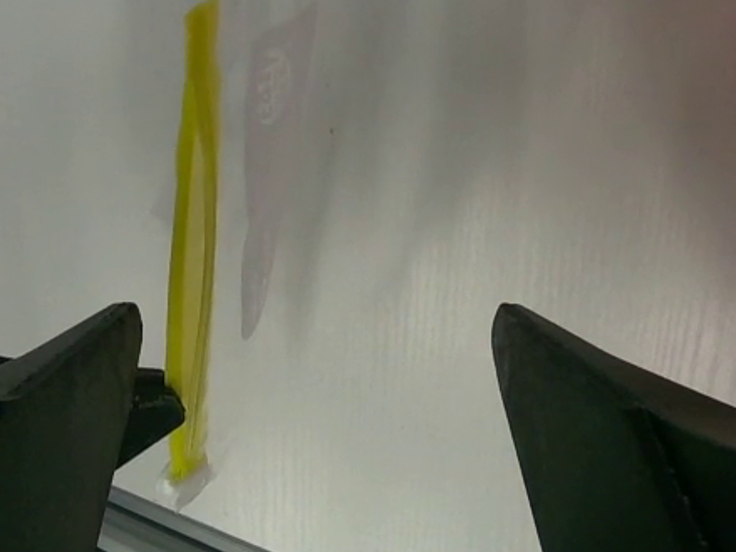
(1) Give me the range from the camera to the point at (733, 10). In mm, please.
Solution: It's about 181 mm away.
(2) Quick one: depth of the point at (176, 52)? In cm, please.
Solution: Maybe 26.0 cm.
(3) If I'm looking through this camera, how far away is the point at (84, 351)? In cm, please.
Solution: Looks like 11.4 cm.
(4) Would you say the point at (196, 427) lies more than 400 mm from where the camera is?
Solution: nope
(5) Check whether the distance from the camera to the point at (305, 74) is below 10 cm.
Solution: nope
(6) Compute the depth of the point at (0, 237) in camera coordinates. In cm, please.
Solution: Looks like 34.6 cm.
